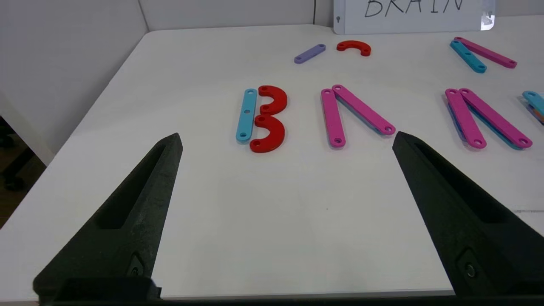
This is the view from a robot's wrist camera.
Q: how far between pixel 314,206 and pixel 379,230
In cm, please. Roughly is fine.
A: 7 centimetres
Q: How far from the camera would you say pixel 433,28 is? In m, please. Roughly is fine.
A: 0.58 metres
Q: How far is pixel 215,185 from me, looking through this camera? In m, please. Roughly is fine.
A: 0.32 metres
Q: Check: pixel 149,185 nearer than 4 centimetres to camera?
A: No
